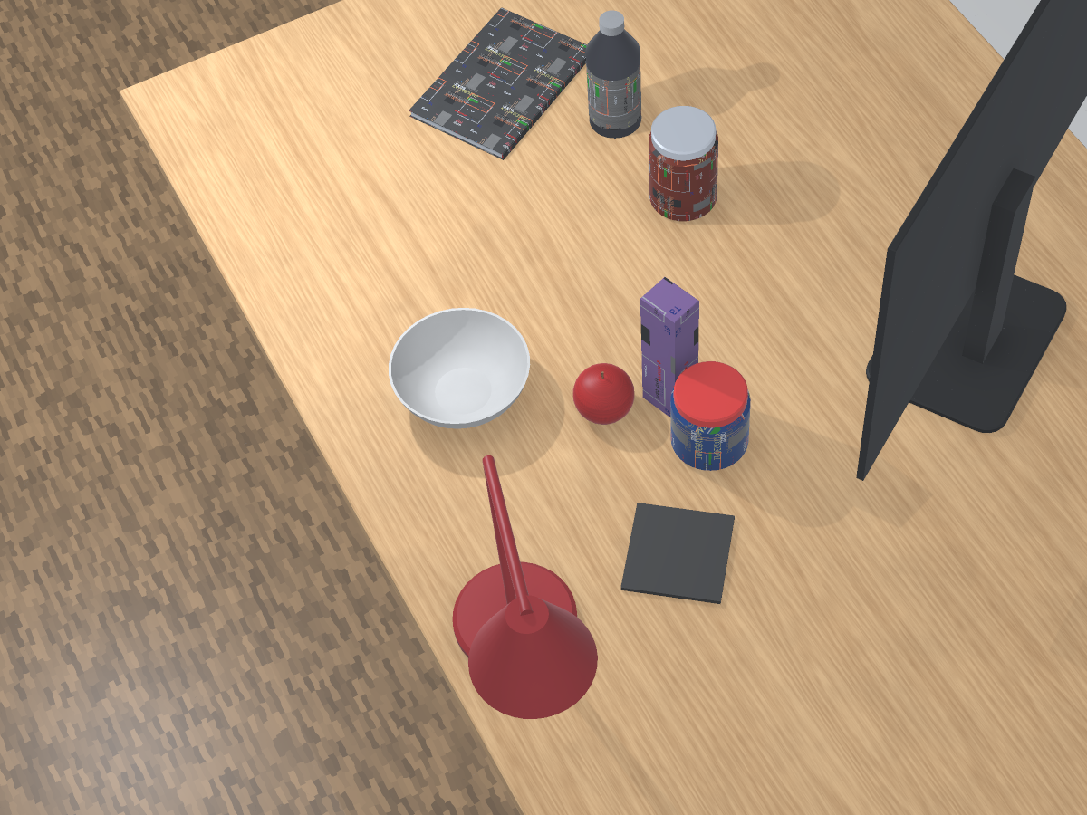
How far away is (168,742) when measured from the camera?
122.69 inches

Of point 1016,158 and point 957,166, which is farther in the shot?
point 1016,158

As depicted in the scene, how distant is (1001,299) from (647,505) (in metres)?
0.454

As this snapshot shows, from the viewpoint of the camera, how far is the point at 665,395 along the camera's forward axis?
2.277 m

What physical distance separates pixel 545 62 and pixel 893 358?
2.717ft

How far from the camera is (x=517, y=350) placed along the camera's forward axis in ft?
7.621

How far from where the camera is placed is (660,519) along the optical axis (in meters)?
2.224

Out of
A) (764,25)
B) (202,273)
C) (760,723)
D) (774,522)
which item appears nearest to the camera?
(760,723)

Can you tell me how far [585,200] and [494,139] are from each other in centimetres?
14.9

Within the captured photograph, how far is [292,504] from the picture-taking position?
10.978ft

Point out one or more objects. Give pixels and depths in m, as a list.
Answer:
- box (667,340): 2.186 m
- tile (678,553): 2.199 m

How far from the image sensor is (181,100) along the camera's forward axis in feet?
8.613

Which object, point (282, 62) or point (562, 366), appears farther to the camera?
point (282, 62)

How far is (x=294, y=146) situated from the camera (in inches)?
101.19

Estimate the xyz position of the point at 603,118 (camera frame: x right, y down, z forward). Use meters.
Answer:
(0.075, -0.360, 2.522)

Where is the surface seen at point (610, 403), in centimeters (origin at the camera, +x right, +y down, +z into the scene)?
(7.5, -0.5, 225.8)

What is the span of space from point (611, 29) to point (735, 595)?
27.84 inches

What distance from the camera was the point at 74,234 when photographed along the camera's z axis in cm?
370.0
